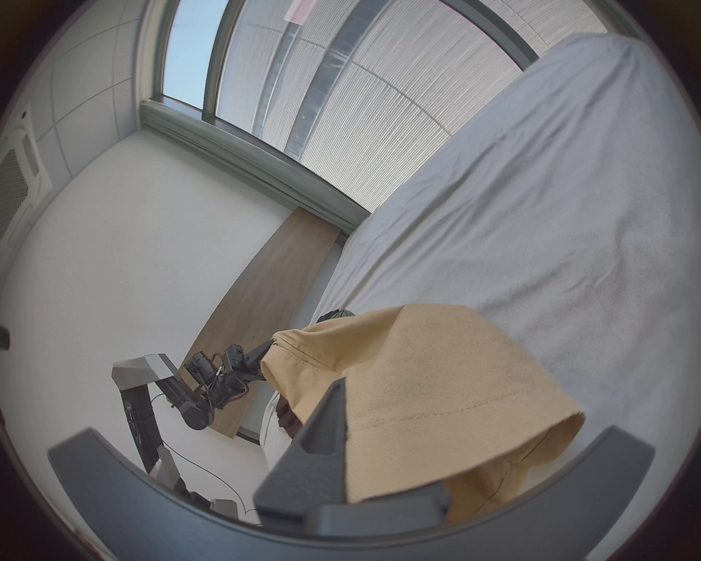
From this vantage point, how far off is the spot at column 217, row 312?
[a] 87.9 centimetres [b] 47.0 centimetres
a
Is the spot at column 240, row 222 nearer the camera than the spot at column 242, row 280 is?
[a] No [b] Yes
a
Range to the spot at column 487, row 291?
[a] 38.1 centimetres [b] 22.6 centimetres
b
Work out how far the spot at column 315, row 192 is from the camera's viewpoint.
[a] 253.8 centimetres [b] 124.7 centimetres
b
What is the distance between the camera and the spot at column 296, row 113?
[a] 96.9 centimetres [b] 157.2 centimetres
a
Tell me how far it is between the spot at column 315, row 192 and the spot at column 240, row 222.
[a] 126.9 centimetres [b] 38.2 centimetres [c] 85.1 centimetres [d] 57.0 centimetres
d
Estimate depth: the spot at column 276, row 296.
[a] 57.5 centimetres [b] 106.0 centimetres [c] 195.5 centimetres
b
